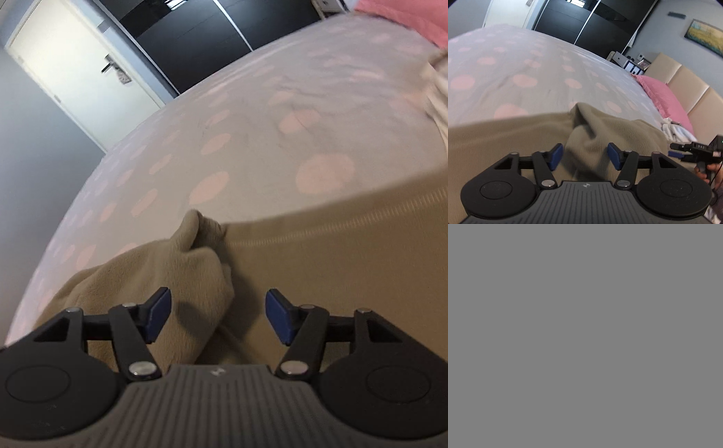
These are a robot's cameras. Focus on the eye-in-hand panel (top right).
(1) Depth estimate for the spot at pixel (594, 95), please. Use centimetres. Round it. Say it as you would aloud.
Solution: Forty-eight centimetres.
(2) what is distance of the dark wardrobe near (594, 26) to the camera
Use centimetres. Round it. Say it as you would aloud.
Solution: One hundred eighty-six centimetres.
(3) From this vantage point, how far off is the pink pillow near (666, 96), in centimetres? Round it. Say it as you would aloud.
Solution: Ninety-five centimetres.
(4) Relative to the camera, is the bed cover near (516, 69) nearer than the beige headboard near (688, 81)? Reply YES or NO.
Solution: YES.
(5) Which would the camera see as farther away: the spot at pixel (539, 16) or the spot at pixel (649, 110)?
Solution: The spot at pixel (539, 16).
(6) Find out if the spot at pixel (599, 47) is farther than 130 centimetres from the camera
Reply YES or NO.
Solution: YES.
